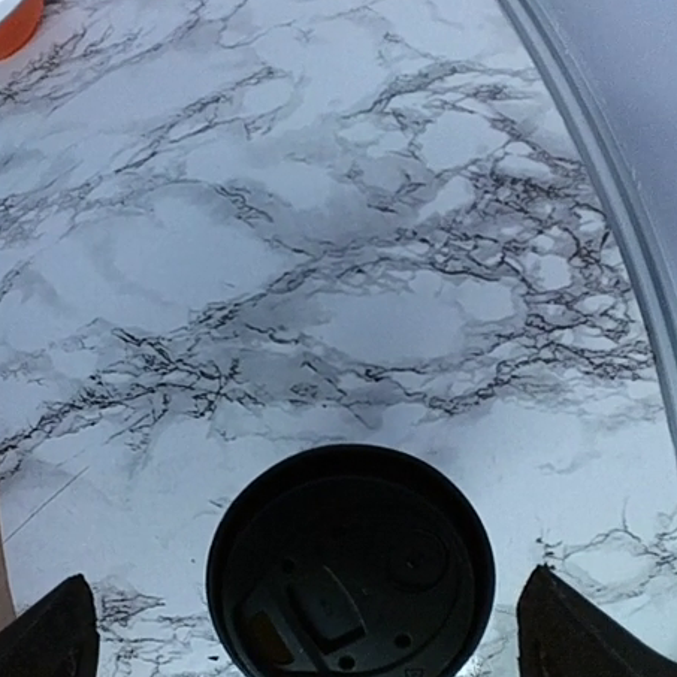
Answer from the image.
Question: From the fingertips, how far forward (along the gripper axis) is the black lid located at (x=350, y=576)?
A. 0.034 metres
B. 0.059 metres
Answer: A

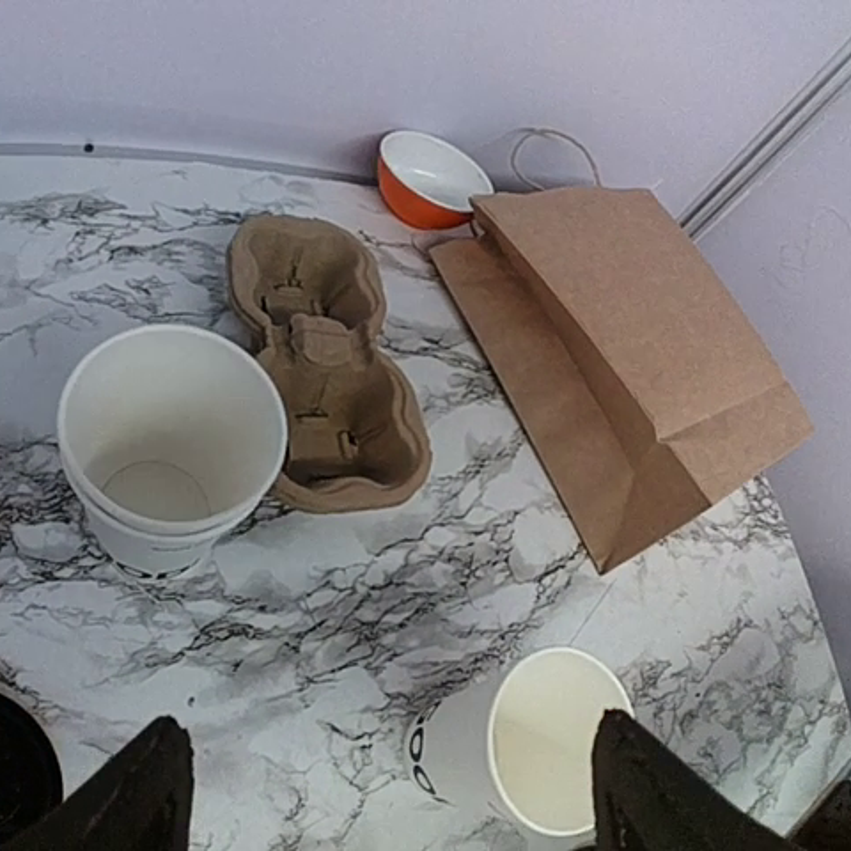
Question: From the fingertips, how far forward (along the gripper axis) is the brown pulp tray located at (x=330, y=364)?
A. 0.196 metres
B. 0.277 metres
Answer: B

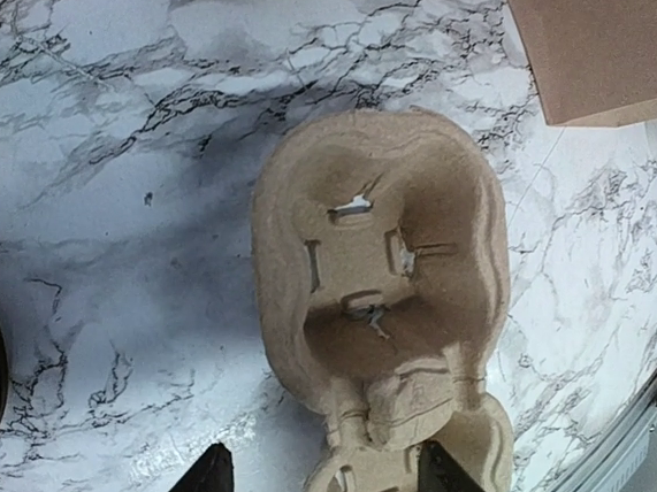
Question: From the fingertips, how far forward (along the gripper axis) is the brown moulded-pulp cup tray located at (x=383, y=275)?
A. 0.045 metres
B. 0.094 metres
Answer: B

